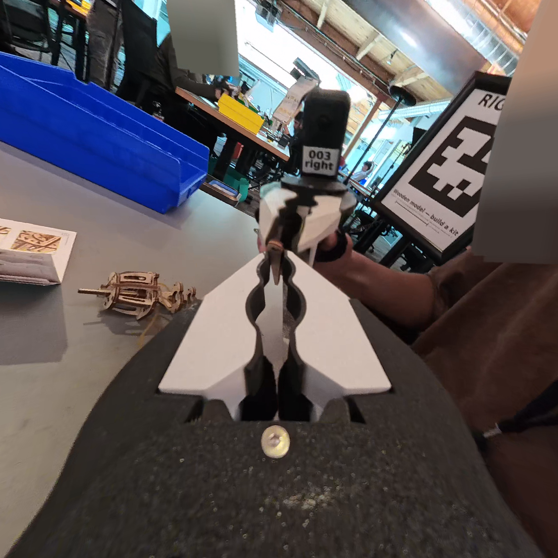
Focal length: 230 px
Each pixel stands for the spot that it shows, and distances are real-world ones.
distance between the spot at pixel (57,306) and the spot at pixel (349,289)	362mm
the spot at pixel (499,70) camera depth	3024mm
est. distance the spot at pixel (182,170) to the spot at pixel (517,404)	672mm
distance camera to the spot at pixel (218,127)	1503mm
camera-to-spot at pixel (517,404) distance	226mm
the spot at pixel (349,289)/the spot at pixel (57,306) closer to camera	The spot at pixel (57,306)
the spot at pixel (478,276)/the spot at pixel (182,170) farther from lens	The spot at pixel (182,170)
